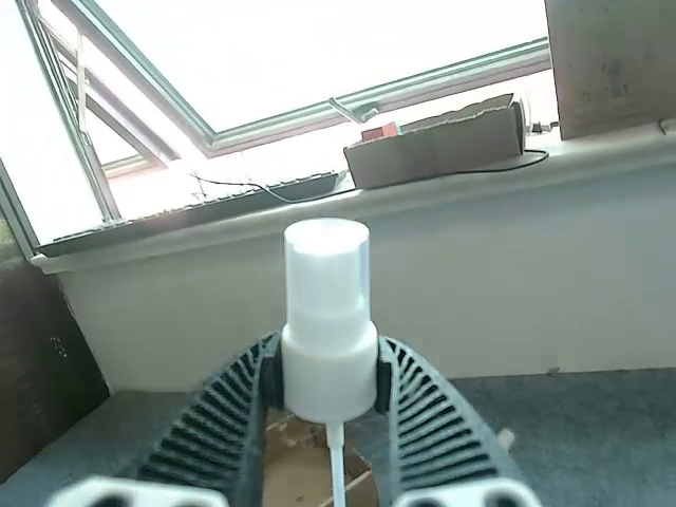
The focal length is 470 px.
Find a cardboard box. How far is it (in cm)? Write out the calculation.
Position in the image: (482, 134)
Opposite edges: (352, 174), (524, 121)
Apparent size = √((524 - 352)² + (174 - 121)²) = 180 px
Actual size ≈ 17.9 cm
Depth = focal length · actual size / apparent size = 470 · 17.9 / 180 = 46.7 cm
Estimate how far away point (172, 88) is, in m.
1.029
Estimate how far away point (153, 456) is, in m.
0.083
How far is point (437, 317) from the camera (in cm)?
58.1
